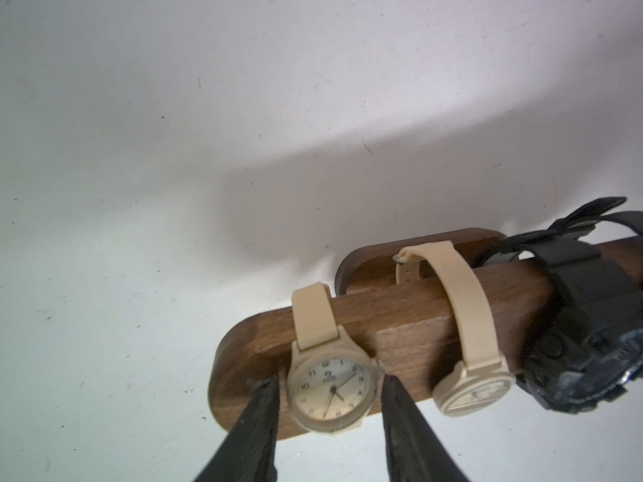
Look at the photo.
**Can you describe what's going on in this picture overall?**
A brown wooden stand holding three watches sits on a pale, lightly marked surface. Two of the watches are cream or beige and one, at the right edge, is black and chunky. Dark gripper fingers reach in from the bottom, on either side of the beige watch nearest the end of the stand.

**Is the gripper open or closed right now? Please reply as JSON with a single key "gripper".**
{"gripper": "open"}

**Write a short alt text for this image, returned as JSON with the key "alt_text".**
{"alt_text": "Dark gripper fingers around a beige watch on a wooden stand that also holds another beige watch and a black one."}

**Of pixel (97, 54) and pixel (544, 92), which is a longer way from the camera? Answer in a sentence.**
My answer is pixel (544, 92).

